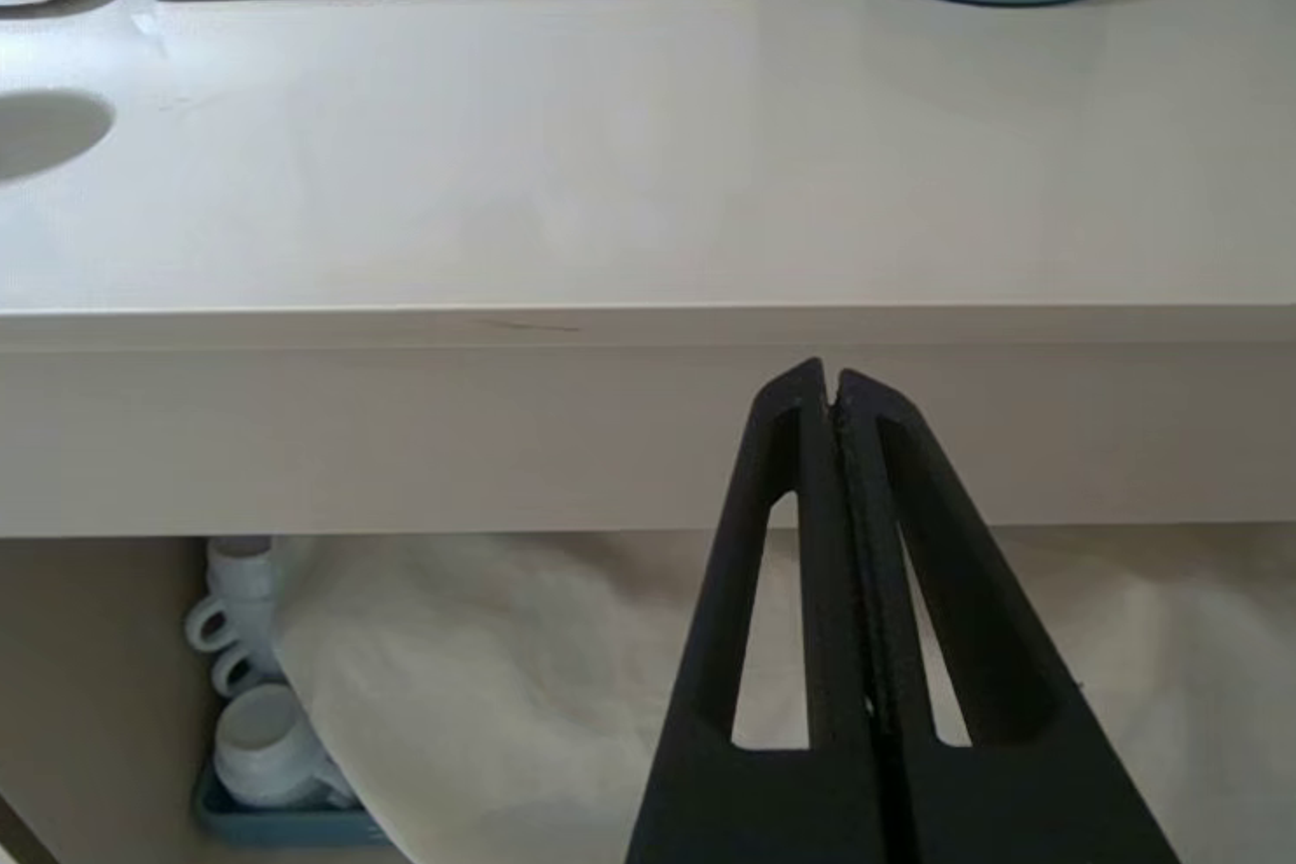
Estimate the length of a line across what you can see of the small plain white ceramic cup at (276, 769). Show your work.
Actual size ~ 8.1 cm
Edges: (234, 698), (300, 809)
Apparent size = sqrt((300 - 234)**2 + (809 - 698)**2) = 129 px
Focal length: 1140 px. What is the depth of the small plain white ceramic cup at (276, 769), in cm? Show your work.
Distance from the camera = focal length * actual size / apparent size = 1140 * 8.1 / 129 = 71.6 cm
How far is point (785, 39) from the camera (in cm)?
47.1
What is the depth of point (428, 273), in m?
0.35
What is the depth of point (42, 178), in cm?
39.0
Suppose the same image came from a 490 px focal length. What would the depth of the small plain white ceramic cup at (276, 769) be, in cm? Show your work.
Distance from the camera = focal length * actual size / apparent size = 490 * 8.1 / 129 = 30.8 cm
